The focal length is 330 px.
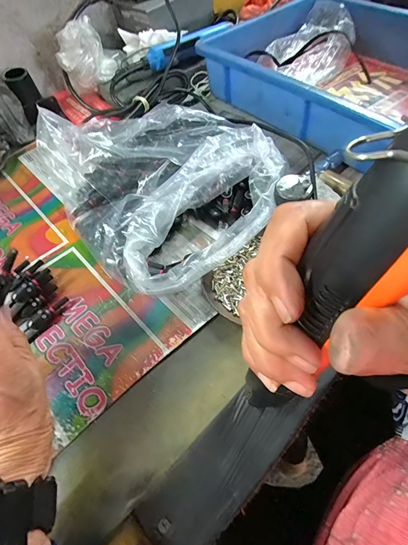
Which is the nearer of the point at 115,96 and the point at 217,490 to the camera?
the point at 217,490

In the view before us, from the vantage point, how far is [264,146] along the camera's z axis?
0.370 m

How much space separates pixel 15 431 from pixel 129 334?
0.129 m

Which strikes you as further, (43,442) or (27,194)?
(27,194)

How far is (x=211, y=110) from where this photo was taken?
52.6cm

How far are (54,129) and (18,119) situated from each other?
16.7 cm

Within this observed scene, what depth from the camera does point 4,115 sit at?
0.493 meters

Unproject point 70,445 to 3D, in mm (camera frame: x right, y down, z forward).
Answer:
(-105, 135, 256)

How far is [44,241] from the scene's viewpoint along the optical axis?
389 millimetres

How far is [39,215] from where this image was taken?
41.6 cm

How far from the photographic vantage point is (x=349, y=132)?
37.8cm

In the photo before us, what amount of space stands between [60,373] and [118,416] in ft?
0.225

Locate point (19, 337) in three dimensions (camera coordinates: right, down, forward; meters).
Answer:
(-0.130, 0.045, 0.228)

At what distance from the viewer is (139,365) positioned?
28.7 cm

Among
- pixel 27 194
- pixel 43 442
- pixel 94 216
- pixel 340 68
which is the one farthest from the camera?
pixel 340 68

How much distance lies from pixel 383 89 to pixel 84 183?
0.486m

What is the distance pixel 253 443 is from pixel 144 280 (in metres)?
0.160

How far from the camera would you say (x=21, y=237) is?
1.293 feet

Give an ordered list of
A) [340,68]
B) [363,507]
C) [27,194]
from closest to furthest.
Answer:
[363,507] < [27,194] < [340,68]

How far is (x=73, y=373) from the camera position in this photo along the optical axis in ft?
0.948

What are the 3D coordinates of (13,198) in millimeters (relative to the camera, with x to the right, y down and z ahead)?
(-258, -100, 440)

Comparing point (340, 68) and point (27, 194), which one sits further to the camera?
point (340, 68)

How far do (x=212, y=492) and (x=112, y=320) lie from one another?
169mm
